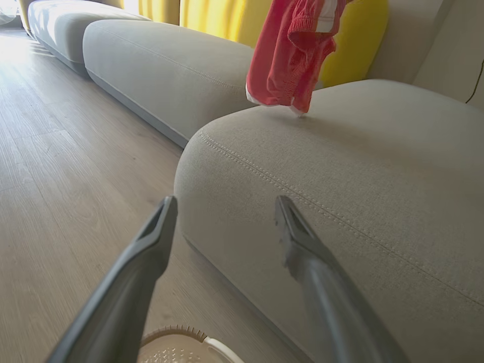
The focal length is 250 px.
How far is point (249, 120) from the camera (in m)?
0.460
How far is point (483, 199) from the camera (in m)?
0.330
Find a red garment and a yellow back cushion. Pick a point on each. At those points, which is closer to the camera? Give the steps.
Red garment: at (287, 55), depth ~ 37.5 cm
Yellow back cushion: at (360, 40), depth ~ 100.6 cm
Comparison: 37.5 < 100.6
Answer: red garment
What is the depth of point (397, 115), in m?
0.560
